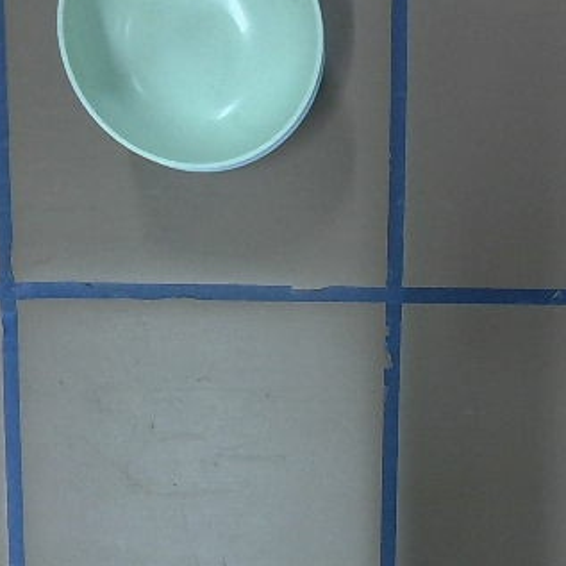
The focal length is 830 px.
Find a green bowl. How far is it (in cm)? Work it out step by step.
Pixel: (190, 41)
Endpoints: (63, 57), (322, 57)
Size in the image = 322 − 63 = 259 px
True size ≈ 13.9 cm
Distance from the camera = focal length × true size / size in the image = 830 × 13.9 / 259 = 44.5 cm
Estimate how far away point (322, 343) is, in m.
0.522
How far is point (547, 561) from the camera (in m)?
0.541
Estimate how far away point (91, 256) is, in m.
0.514
